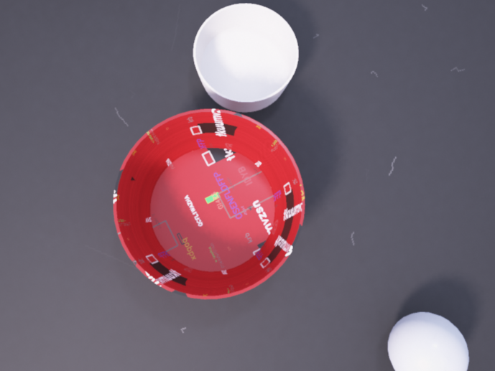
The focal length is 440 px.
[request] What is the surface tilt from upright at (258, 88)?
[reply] Approx. 90°.
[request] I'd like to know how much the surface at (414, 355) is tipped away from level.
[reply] Approx. 41°.
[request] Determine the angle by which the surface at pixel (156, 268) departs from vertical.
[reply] Approx. 13°.
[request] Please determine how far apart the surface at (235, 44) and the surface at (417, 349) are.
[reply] Approx. 21.8 cm.
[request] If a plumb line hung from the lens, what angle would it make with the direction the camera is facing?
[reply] Approx. 9°.
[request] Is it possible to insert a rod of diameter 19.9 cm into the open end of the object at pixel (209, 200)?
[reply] Nope.
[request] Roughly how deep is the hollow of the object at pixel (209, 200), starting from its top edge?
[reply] Approx. 4.2 cm.
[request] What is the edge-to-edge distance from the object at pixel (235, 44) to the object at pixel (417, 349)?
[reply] Approx. 15.4 cm.
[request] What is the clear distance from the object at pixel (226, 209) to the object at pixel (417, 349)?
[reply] Approx. 8.1 cm.
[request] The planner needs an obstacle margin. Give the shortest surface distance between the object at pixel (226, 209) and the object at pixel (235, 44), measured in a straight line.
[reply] Approx. 1.8 cm.
